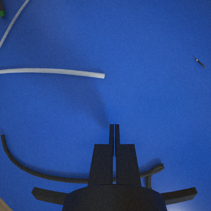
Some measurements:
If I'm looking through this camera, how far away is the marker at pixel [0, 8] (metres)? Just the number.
0.158
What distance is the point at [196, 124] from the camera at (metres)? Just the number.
0.152
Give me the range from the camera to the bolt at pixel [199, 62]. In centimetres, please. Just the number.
15.3
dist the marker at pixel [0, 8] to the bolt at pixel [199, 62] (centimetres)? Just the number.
34.6
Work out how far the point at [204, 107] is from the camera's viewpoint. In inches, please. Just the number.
6.0
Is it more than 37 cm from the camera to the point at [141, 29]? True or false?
False
